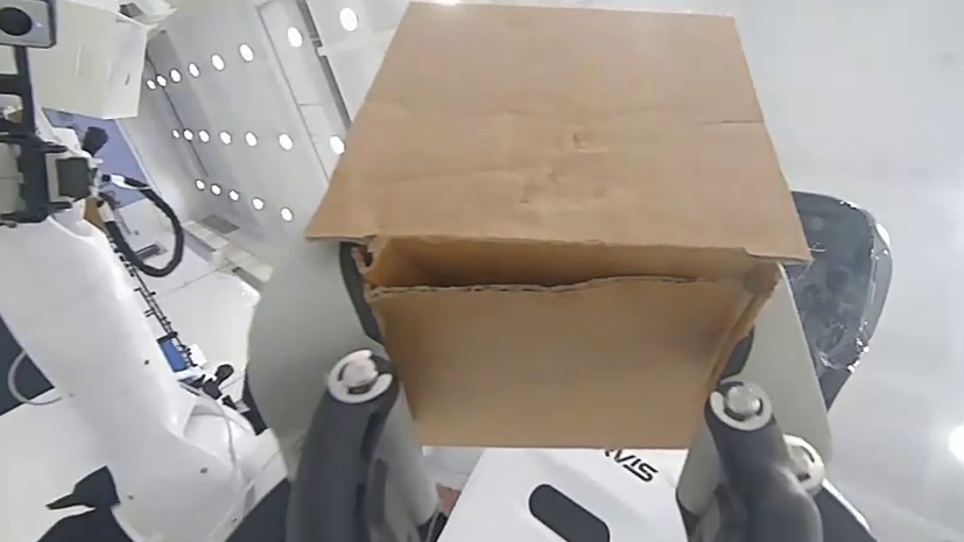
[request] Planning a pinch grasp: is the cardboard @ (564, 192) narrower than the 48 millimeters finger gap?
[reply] no
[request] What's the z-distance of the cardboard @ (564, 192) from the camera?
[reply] 9.7 centimeters
